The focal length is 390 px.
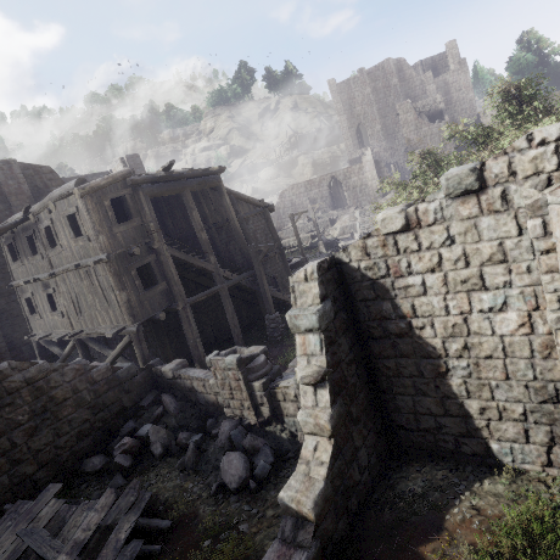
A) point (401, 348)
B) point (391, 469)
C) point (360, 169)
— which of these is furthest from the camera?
point (360, 169)

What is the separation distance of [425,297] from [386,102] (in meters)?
59.6

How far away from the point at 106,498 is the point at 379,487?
6.81 metres

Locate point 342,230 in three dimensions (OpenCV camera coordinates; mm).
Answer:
(6838, -5386, 41151)

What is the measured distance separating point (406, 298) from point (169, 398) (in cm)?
979

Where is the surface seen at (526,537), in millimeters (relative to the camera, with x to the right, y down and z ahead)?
(4041, 4178, 6418)

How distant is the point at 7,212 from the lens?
86.2ft

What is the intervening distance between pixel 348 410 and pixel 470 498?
2.86 metres

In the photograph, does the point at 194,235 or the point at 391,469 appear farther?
the point at 194,235

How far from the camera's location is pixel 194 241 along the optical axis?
20715mm

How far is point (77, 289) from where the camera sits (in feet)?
56.1

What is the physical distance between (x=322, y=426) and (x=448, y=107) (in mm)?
61322

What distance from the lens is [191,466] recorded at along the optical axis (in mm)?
11896

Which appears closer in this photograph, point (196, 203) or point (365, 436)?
point (365, 436)

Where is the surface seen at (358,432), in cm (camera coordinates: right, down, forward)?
(175, 330, 870)

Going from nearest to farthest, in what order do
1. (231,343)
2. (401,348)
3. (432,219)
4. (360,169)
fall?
(432,219) → (401,348) → (231,343) → (360,169)

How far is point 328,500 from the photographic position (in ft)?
24.5

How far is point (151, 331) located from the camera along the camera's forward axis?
19.0 meters

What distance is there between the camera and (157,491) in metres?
11.4

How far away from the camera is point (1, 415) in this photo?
11872mm

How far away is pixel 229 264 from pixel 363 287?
47.4ft

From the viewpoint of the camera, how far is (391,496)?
28.4 ft

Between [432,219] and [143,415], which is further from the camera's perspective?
[143,415]
